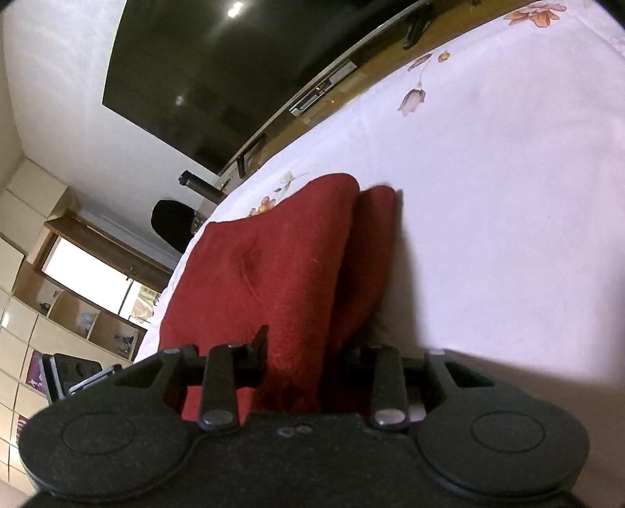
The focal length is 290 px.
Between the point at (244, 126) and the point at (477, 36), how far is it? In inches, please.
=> ~35.8 inches
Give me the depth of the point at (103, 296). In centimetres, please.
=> Roughly 257.5 centimetres.
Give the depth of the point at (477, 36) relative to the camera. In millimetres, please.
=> Roughly 181 millimetres from the viewpoint.
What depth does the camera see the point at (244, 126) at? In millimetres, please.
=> It's about 957 millimetres away.
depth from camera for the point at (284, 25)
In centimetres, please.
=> 59.7 centimetres, roughly.
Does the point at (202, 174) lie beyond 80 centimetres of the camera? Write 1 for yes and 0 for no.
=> 1
